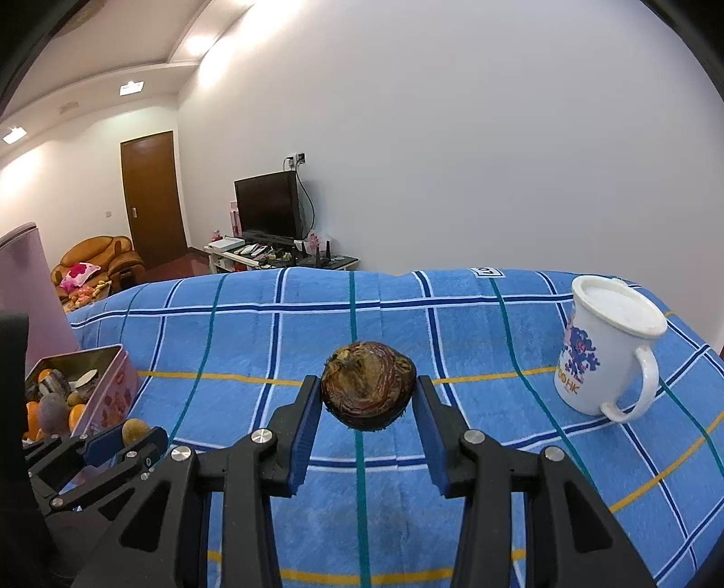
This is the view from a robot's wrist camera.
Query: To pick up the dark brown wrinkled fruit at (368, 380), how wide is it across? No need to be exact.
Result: approx. 4 cm
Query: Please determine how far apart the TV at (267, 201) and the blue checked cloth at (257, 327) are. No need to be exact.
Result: approx. 175 cm
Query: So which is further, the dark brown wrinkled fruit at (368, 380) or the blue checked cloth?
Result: the blue checked cloth
